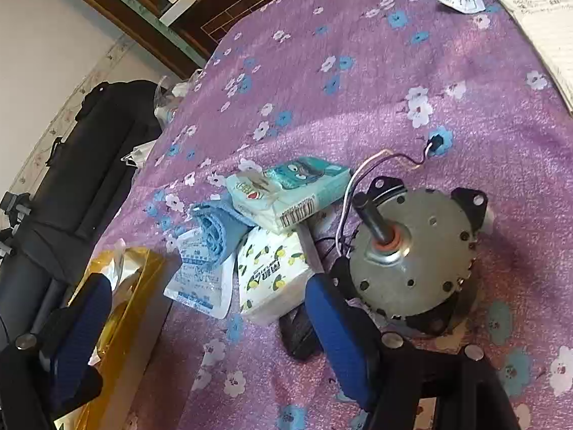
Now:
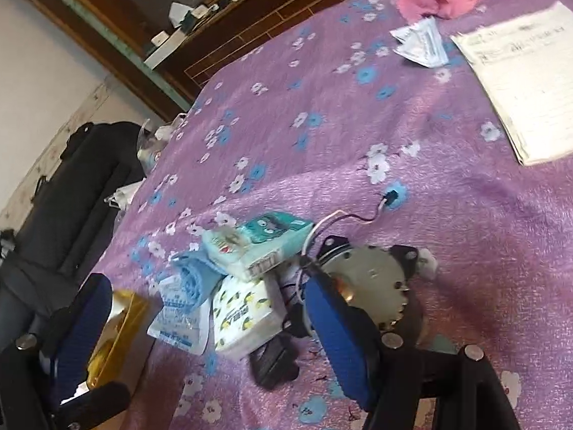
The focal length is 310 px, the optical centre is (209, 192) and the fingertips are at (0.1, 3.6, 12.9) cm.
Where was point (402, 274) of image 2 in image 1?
[468, 223]
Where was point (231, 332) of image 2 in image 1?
[260, 293]
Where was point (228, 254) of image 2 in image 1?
[256, 201]
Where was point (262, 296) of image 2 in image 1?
[296, 249]
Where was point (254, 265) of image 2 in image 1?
[287, 213]
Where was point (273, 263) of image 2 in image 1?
[308, 212]
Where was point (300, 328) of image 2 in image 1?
[348, 288]
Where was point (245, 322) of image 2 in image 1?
[276, 280]
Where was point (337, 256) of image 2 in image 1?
[389, 200]
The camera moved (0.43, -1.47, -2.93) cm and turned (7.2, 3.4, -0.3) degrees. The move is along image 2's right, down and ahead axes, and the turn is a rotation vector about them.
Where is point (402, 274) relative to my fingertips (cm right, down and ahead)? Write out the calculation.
Match in image 1: (468, 223)
Lens distortion: too large to triangulate
Estimated depth ≈ 12.2 cm
Right of the camera ≈ 9.1 cm
Down from the camera ≈ 3.9 cm
Offset = (right, down, depth) - fingertips = (9.1, 3.9, 12.2) - (0.1, 3.6, 12.9) = (9.0, 0.3, -0.7) cm
If I closed now, would that point be between the fingertips? no
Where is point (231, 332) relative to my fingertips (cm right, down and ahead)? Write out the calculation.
Match in image 1: (260, 293)
Lens distortion: small
Corrected for the turn = (260, 293) rotated by (-7.2, -3.4, 0.3) degrees = (243, 337)
Shift in x = 243 - 231 = 12 px
Pixels from centre = 243 - 209 = 34 px
Depth = (focal length * move right - pixels from centre * move ahead) / shift = (310 * 0.43 - 34 * (-2.93)) / 12 = (133.3 - (-99.62)) / 12 = 232.92 / 12 = 19.4 cm
Right of the camera ≈ 1.5 cm
Down from the camera ≈ 9.4 cm
Offset = (right, down, depth) - fingertips = (1.5, 9.4, 19.4) - (0.1, 3.6, 12.9) = (1.4, 5.8, 6.5) cm
If I closed now, would that point be between the fingertips? no
